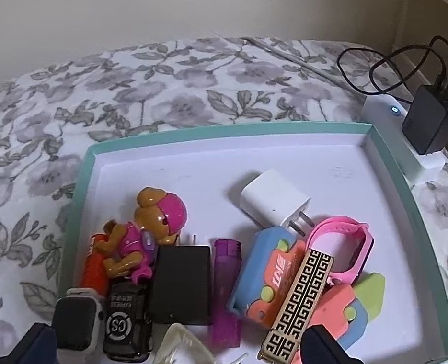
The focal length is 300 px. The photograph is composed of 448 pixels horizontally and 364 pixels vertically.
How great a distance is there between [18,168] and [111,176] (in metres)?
0.138

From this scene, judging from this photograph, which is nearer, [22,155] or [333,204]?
[333,204]

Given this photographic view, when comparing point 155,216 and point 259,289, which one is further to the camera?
point 155,216

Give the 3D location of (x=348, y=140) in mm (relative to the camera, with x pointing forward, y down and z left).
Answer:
(290, -48, -131)

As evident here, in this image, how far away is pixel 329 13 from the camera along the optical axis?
1.500 feet

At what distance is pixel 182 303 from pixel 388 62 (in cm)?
51.6

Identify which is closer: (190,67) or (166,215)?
(166,215)

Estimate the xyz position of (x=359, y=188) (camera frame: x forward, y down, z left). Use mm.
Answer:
(260, 1, -129)

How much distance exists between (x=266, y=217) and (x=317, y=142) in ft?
0.392

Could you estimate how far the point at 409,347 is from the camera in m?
0.170

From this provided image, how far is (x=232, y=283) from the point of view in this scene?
19.6 cm

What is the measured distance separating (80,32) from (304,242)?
19.22 inches

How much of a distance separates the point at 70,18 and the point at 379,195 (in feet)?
1.724

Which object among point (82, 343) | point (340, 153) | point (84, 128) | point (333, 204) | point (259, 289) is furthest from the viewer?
point (84, 128)

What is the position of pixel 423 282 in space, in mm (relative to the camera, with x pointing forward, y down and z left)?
(194, 71, -170)

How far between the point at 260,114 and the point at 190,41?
8.84 inches

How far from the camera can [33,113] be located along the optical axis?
363mm

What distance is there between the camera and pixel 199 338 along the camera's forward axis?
18.0cm

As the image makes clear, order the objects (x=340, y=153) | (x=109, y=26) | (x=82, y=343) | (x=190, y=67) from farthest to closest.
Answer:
(x=109, y=26), (x=190, y=67), (x=340, y=153), (x=82, y=343)

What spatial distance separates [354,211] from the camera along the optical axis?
245mm

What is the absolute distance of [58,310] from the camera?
5.91 inches

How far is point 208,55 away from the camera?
0.418 metres

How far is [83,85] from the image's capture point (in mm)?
394
